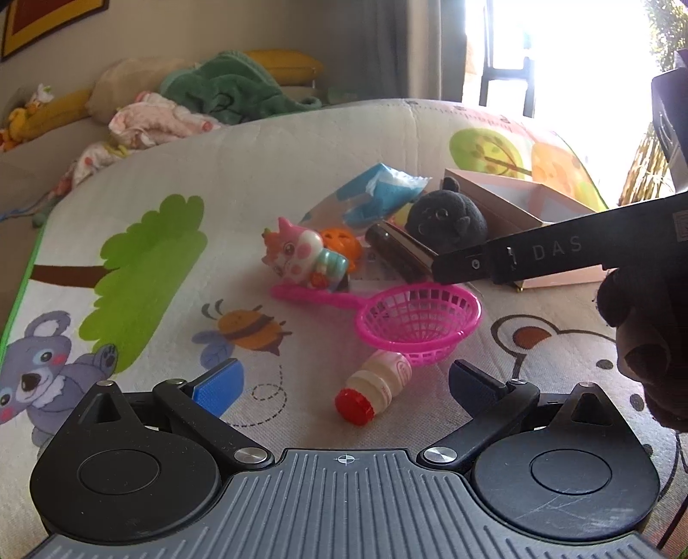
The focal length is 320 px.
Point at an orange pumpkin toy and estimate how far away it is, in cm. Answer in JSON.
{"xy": [340, 241], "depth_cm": 27.8}
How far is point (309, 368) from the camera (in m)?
0.198
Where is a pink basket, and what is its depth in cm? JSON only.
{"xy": [421, 321], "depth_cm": 22.1}
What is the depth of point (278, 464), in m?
0.059
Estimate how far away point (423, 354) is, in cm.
17.8
